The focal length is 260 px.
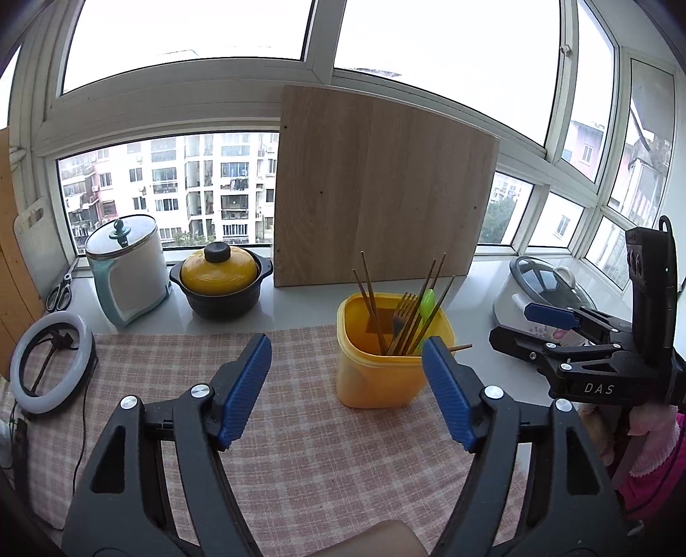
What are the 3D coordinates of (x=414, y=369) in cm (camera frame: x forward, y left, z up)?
(27.9, -8.0, -11.2)

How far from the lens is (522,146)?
67.4 centimetres

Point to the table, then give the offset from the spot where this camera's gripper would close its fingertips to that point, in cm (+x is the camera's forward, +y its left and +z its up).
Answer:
[300,306], offset (39.1, 8.8, -3.7)

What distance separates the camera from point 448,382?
90 millimetres

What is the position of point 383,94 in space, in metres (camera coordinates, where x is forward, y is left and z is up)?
(0.490, -0.088, 0.393)

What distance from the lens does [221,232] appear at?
0.597 meters

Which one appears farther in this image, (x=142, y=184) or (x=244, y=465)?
(x=142, y=184)

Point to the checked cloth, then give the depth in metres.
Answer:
(300,450), 0.283 metres

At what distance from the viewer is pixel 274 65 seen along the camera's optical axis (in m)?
0.368

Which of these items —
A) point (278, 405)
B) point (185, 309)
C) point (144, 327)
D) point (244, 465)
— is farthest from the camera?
point (185, 309)

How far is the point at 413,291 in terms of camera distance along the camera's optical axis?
62.8 cm

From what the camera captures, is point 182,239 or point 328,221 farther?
point 182,239

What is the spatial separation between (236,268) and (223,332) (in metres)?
0.118

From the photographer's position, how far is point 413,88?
50.3 cm

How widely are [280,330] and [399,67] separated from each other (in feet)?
2.112

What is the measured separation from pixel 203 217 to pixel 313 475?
1.884 ft

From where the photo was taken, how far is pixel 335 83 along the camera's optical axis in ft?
1.477

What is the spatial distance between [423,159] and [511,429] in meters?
0.563

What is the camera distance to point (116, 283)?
12.91 inches
